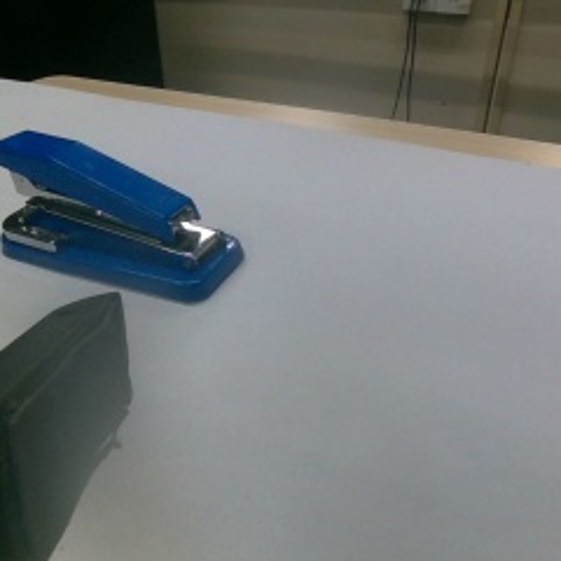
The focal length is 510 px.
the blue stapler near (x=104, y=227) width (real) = 5.7 cm
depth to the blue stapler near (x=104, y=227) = 25.6 cm
